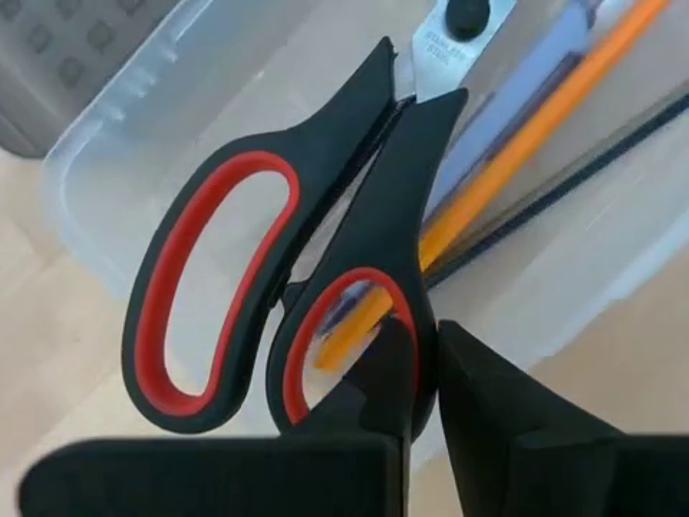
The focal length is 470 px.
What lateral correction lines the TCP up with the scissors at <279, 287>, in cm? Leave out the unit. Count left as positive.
+3.3
